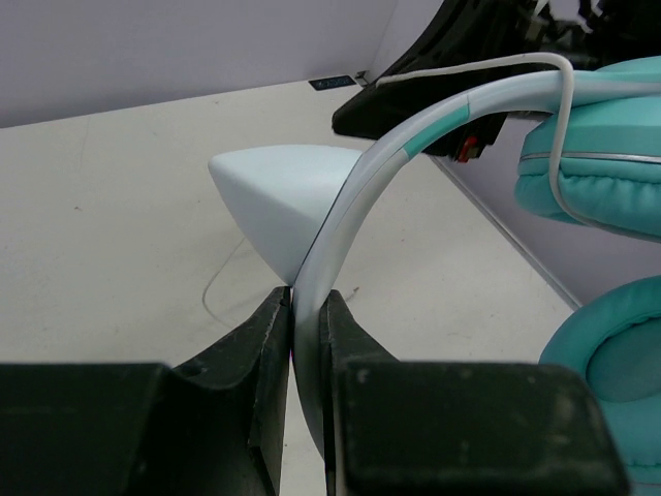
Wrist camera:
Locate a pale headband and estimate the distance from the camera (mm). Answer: (x=341, y=227), 124 mm
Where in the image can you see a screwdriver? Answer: This photo doesn't show any screwdriver.
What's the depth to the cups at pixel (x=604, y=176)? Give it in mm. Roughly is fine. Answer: Around 121 mm.
